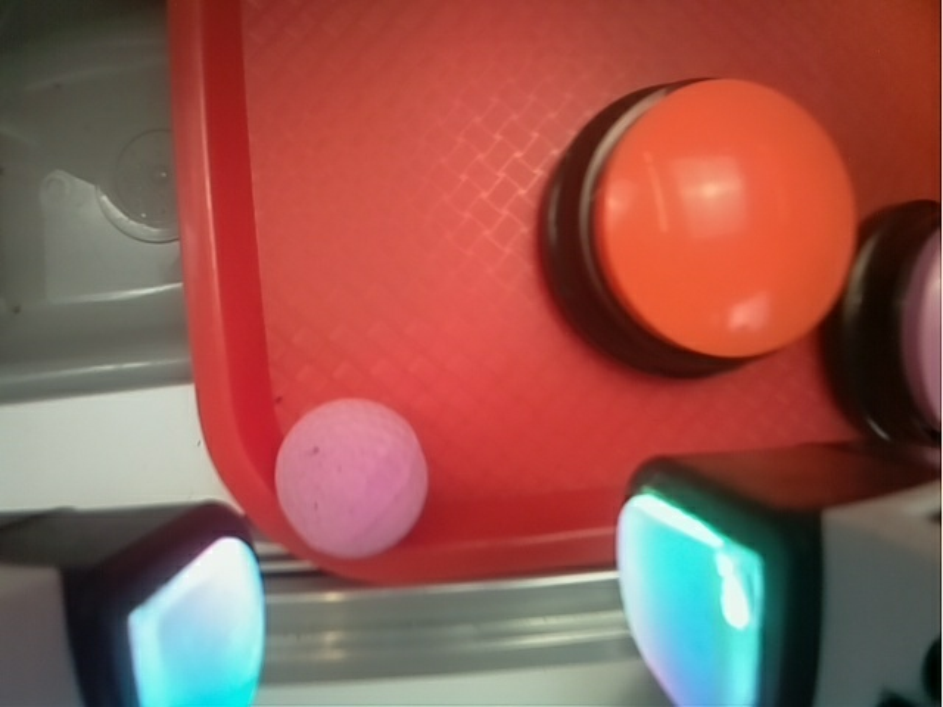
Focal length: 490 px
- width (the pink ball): 41 mm.
